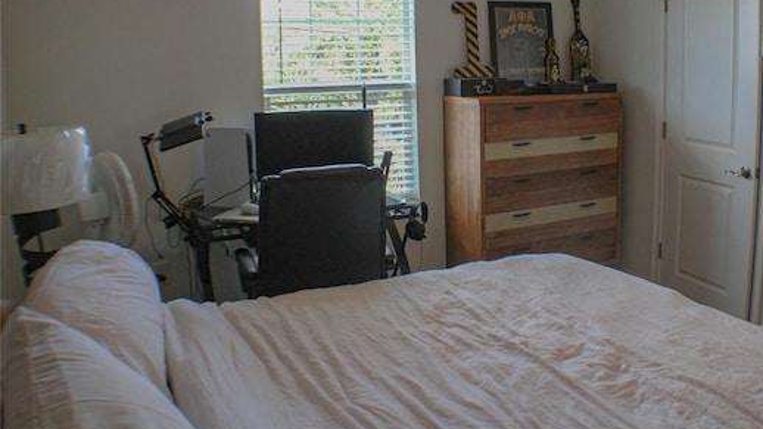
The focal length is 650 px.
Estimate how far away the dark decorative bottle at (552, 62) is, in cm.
432.0
